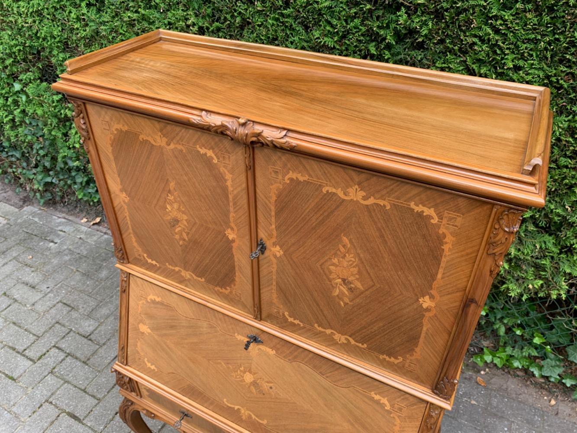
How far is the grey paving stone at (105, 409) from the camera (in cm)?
255.9
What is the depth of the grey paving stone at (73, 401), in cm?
260.5
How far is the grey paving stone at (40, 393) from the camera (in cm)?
262.1
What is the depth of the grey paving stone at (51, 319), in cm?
311.1
